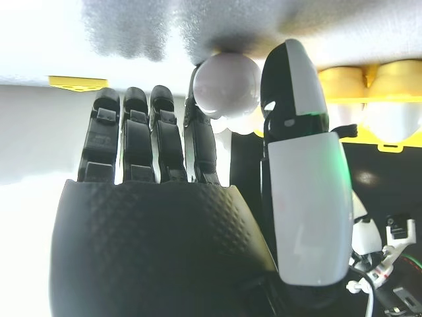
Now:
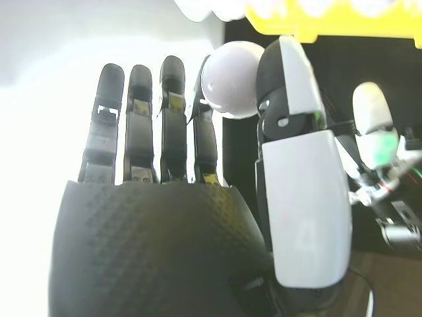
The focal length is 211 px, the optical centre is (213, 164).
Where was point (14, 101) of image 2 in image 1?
[66, 176]
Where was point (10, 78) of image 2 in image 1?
[69, 159]
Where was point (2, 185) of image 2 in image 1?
[32, 247]
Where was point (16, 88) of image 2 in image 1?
[71, 167]
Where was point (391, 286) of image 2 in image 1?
out of view
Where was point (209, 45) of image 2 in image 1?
[222, 142]
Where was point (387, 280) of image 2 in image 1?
out of view
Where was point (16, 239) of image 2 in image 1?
[23, 306]
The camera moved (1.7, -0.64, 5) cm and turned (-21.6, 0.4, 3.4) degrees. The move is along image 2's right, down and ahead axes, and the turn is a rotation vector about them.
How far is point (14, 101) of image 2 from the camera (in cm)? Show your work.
Match in image 1: (66, 176)
Lens distortion: too large to triangulate
Estimated depth ≈ 24.0 cm
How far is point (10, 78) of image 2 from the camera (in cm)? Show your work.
Match in image 1: (69, 159)
Lens distortion: too large to triangulate
Estimated depth ≈ 23.2 cm
